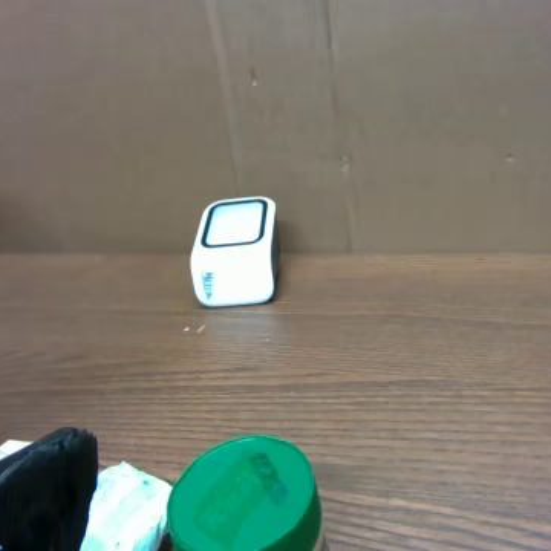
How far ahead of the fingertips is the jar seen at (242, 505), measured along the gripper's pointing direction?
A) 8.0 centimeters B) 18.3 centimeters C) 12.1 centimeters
A
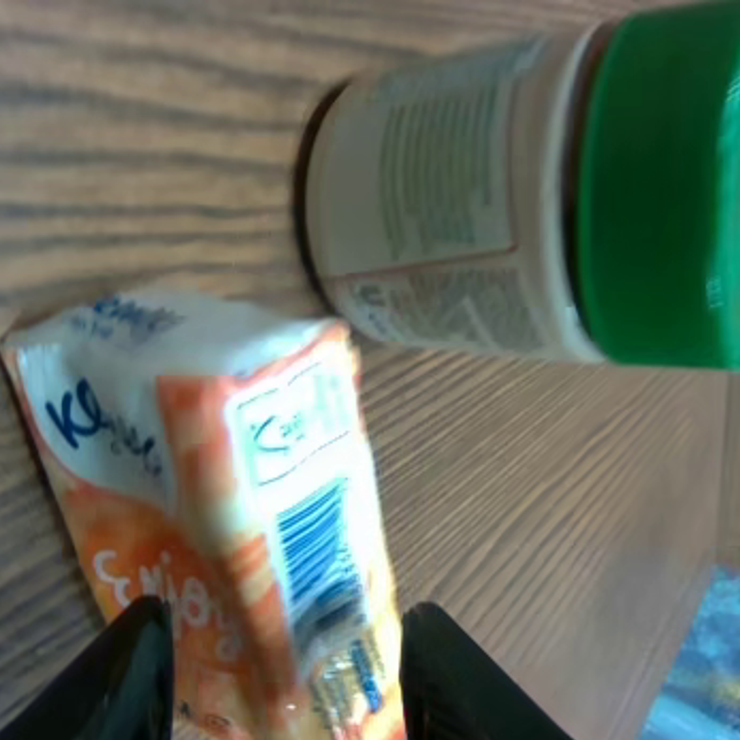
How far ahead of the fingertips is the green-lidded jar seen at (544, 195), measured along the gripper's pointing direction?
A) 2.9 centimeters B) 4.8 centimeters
B
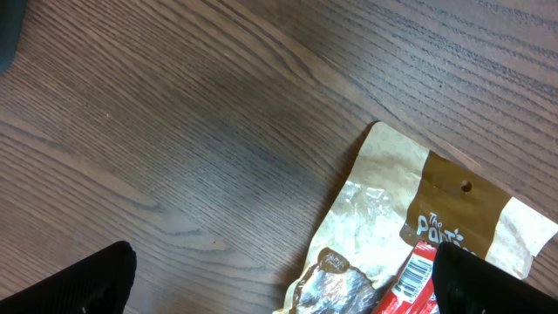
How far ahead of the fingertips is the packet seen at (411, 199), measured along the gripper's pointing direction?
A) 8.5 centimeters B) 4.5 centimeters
A
